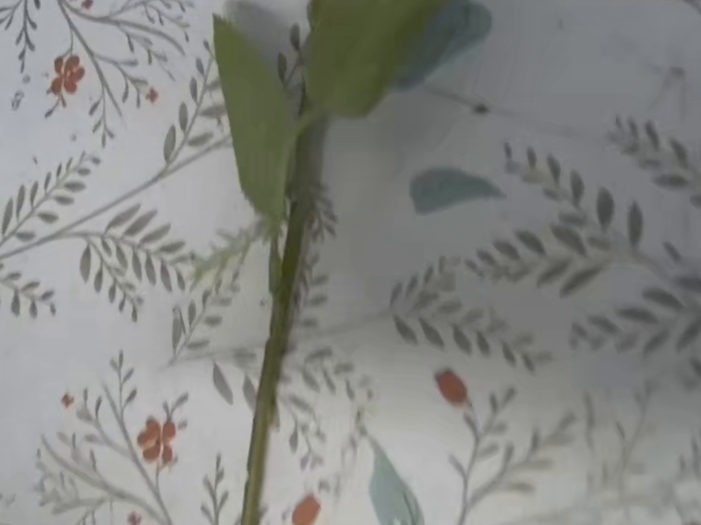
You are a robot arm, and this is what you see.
1. Judging from the image, how far is point (267, 486) from the loose rosebud flower seen at (288, 275)? Answer in a sentence.
distance from point (267, 486) to the loose rosebud flower seen at (288, 275) is roughly 0.055 meters
2. the depth at point (362, 232)? Answer in a sentence.
In camera coordinates, point (362, 232) has a depth of 0.172 meters.
3. What's the depth to point (696, 388)? Answer in a sentence.
The camera is separated from point (696, 388) by 0.154 meters.
4. How far does the camera sit from the loose rosebud flower seen at (288, 275)? Answer in a sentence.
Looking through the camera, the loose rosebud flower seen at (288, 275) is about 0.172 meters away.
5. camera to point (147, 259) distance pls
Answer in a sentence.
Seen from the camera, point (147, 259) lies at a depth of 0.182 meters.
6. Give me the depth of point (150, 345). Answer in a sentence.
The distance between the lens and point (150, 345) is 0.179 meters.
7. Let me know the depth of point (79, 431). Answer in a sentence.
Point (79, 431) lies at roughly 0.180 meters from the camera.
